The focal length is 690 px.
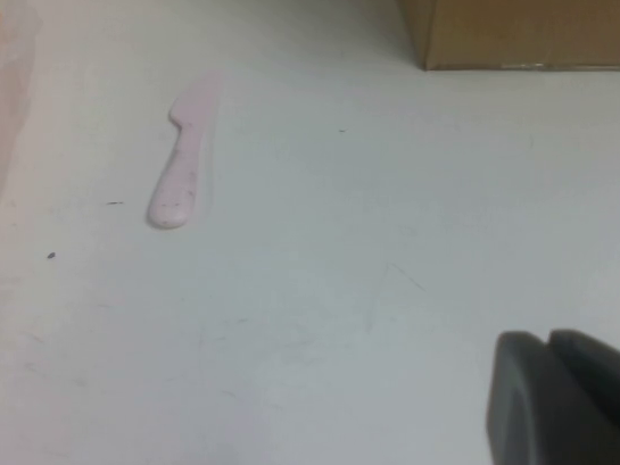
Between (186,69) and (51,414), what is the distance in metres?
0.28

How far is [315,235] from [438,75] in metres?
0.18

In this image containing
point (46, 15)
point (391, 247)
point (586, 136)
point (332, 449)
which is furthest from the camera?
point (46, 15)

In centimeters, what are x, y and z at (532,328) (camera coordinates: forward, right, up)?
(29.3, 9.3, -4.0)

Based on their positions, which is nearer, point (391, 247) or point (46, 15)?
point (391, 247)

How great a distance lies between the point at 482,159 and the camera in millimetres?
388

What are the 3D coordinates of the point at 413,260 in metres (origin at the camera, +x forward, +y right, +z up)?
(0.324, 0.048, -0.013)

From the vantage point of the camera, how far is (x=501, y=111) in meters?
0.43

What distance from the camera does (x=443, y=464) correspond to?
243 mm

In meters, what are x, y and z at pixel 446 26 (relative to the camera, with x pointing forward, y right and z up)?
(0.445, 0.086, 0.130)

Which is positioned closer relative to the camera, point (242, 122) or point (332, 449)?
point (332, 449)

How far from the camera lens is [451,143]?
0.40m

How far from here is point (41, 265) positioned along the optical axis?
0.32m

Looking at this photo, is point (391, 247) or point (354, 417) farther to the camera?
point (391, 247)

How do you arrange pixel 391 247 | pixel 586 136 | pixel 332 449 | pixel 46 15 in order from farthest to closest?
1. pixel 46 15
2. pixel 586 136
3. pixel 391 247
4. pixel 332 449

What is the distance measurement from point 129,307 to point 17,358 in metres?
0.05

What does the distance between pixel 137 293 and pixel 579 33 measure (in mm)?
324

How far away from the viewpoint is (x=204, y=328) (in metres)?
0.29

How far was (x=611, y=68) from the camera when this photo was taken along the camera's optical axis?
46.6cm

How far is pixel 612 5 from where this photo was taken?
0.44 metres

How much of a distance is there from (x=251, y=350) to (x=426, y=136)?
0.19 m

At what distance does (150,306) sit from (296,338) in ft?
0.22

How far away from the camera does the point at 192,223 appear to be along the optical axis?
1.127 ft
